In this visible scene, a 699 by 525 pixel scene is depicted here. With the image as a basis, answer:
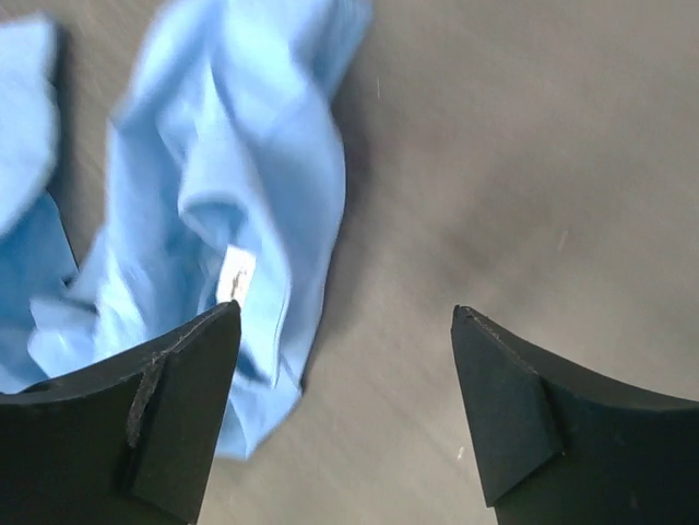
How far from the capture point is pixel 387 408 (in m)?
0.30

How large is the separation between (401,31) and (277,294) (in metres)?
0.19

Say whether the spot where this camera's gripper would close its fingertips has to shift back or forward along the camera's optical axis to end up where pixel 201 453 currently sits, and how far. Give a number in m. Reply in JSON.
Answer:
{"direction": "back", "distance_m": 0.035}

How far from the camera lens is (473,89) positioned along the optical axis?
262 millimetres

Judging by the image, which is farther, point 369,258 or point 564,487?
point 369,258

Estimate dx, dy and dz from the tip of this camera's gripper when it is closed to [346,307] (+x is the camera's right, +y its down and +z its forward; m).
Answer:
(0.000, 0.015, 0.155)

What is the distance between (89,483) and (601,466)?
8.0 centimetres

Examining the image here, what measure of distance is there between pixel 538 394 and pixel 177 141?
26.7cm

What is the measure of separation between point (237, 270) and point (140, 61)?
238mm

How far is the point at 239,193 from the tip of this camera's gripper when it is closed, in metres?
0.10

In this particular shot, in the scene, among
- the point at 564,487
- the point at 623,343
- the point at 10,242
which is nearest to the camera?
the point at 564,487

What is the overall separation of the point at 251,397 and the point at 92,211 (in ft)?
0.78

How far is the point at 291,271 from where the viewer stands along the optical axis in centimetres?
23.1

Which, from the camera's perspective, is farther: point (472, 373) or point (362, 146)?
point (362, 146)

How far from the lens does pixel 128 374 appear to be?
0.269 feet

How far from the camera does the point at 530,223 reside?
0.839 ft

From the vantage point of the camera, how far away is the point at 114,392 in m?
0.07

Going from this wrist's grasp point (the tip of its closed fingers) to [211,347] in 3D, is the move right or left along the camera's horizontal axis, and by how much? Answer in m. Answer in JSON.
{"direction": "left", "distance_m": 0.037}

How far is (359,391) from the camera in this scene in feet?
1.00

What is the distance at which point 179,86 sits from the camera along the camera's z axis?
27.1 centimetres

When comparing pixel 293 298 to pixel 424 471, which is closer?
pixel 293 298

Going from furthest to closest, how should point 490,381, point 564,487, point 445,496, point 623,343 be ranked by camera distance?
point 445,496, point 623,343, point 490,381, point 564,487

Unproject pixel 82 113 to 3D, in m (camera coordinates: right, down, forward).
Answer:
(-0.247, -0.136, 0.388)

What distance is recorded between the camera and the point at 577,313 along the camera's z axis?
250 mm

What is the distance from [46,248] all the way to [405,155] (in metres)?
0.35

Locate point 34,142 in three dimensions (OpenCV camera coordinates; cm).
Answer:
(-29.4, -11.1, 39.3)

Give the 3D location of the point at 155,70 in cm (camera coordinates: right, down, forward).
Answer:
(-12.0, -11.7, 26.0)
